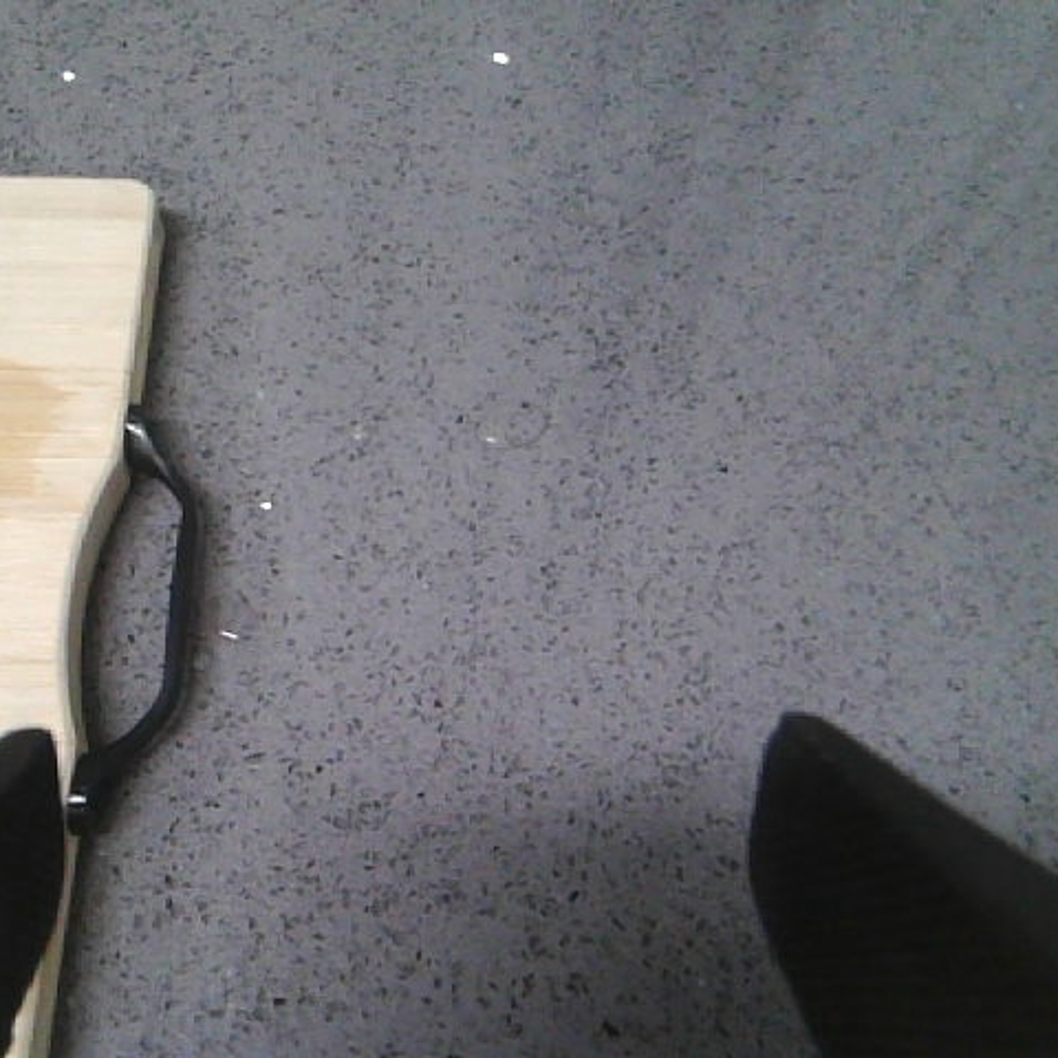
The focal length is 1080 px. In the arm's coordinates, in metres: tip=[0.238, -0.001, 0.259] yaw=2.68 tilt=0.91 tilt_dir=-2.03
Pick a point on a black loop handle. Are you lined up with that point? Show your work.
Black loop handle: at (100, 765)
Spot straight below the gripper: (437, 992)
Error right in the picture ≈ -0.076 m
Error up in the picture ≈ 0.047 m
Picture right, in the arm's axes = (cos(yaw), sin(yaw)) = (cos(2.68), sin(2.68)) = (-0.895, 0.445)
Picture up, in the arm's axes = (-sin(yaw), cos(yaw)) = (-0.445, -0.895)
Move = error right · picture right + error up · picture up = -0.076 · (-0.895, 0.445) + 0.047 · (-0.445, -0.895) = (0.047, -0.076) m
New position = tip + move = (0.238, -0.001) + (0.047, -0.076) = (0.285, -0.077) m
Distance to move = √(0.047² + (-0.076)²) = 0.089 m
Lined up (within 0.02 m)? 0.089 ≥ 0.02, so no
